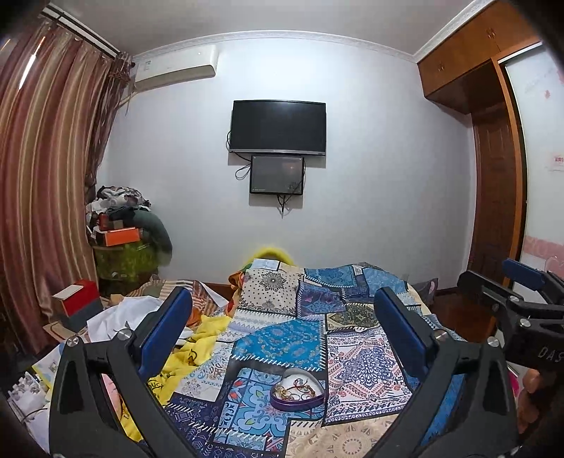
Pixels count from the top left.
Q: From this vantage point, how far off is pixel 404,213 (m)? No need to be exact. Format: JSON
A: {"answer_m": 1.7}
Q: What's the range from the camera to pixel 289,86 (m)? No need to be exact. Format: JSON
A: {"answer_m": 1.5}
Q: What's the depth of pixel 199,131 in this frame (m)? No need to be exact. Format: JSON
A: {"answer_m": 1.6}
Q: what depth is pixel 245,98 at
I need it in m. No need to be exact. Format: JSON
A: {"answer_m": 1.6}
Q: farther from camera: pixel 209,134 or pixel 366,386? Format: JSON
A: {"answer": "pixel 209,134"}
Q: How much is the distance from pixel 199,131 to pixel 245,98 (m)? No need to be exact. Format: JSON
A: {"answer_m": 0.5}
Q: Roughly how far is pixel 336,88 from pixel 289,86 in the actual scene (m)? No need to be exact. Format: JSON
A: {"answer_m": 0.4}
